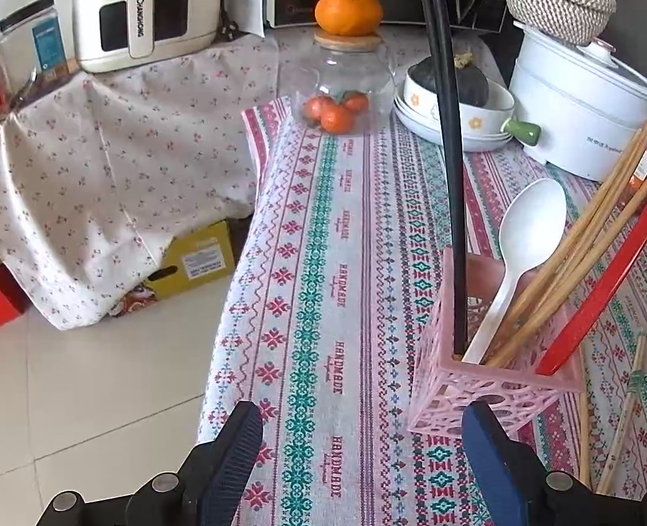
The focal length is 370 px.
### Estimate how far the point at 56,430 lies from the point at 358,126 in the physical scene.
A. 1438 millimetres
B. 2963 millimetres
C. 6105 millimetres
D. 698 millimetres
D

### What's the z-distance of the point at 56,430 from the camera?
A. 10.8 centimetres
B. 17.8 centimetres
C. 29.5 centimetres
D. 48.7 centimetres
D

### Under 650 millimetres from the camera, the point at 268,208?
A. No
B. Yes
B

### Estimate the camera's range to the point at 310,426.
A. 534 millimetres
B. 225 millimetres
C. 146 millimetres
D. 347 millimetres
B

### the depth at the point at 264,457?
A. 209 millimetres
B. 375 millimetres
A

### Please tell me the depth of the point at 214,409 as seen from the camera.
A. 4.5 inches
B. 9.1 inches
B

